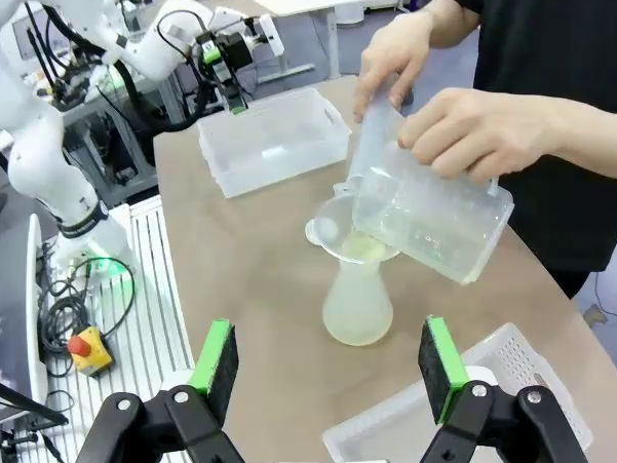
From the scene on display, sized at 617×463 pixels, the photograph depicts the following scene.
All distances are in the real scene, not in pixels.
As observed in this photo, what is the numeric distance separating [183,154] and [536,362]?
82.9cm

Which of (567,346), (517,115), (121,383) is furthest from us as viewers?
(121,383)

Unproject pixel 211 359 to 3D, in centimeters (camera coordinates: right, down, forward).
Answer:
(-3.1, 4.1, 11.3)

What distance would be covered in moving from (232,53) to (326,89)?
1.468 ft

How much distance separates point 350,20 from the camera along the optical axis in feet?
10.079

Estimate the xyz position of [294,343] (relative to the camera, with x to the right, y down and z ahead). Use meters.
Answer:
(-0.021, 0.164, 0.532)

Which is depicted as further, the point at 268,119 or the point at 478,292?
the point at 268,119

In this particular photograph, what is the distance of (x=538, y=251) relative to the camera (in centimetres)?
59.4

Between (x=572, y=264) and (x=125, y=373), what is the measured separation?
88.7 centimetres

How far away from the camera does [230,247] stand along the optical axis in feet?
2.157

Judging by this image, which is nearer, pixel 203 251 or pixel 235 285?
pixel 235 285

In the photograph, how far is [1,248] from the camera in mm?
834

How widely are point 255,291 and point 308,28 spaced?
348.1cm

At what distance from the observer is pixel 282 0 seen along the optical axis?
5.294 ft

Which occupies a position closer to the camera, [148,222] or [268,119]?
[268,119]

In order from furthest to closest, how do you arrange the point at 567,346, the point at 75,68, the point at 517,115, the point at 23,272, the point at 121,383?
the point at 75,68 > the point at 23,272 > the point at 121,383 > the point at 567,346 > the point at 517,115

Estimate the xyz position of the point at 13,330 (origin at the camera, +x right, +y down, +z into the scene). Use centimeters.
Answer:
(-69.6, 22.8, 66.3)

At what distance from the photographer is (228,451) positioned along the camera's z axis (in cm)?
7.5

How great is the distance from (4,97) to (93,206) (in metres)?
0.339

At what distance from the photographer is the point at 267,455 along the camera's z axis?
430 mm

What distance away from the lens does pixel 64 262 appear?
0.760 m

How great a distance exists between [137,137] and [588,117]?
6.783 feet

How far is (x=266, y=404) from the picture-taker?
18.73 inches
